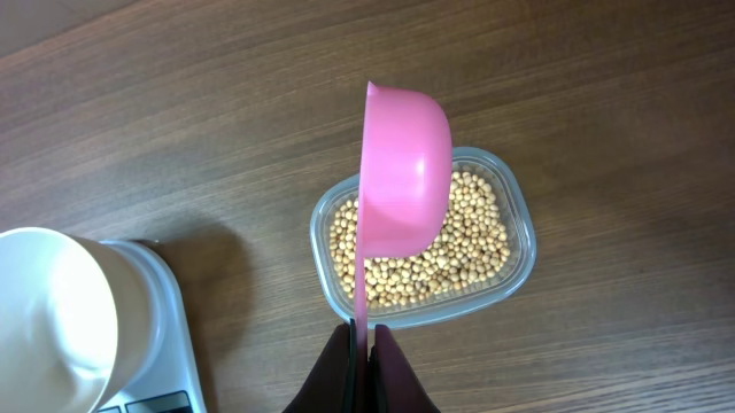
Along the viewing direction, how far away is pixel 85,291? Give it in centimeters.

34.7 centimeters.

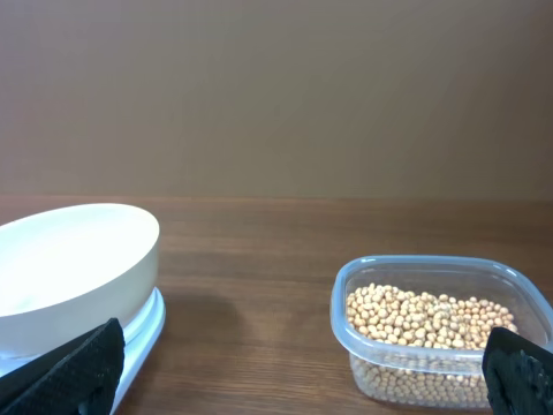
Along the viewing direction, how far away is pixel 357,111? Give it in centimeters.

56.4 centimeters.

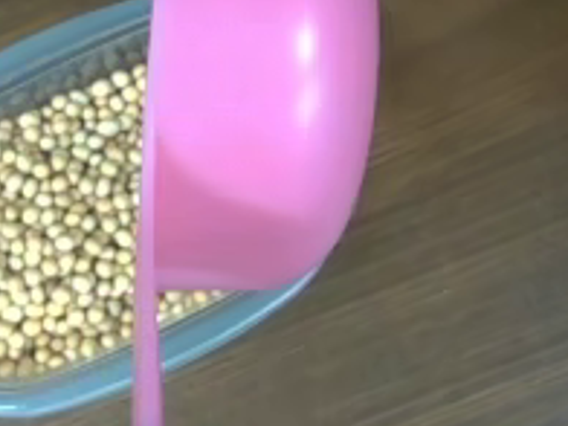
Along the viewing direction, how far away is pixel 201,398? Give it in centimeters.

38.1 centimeters.

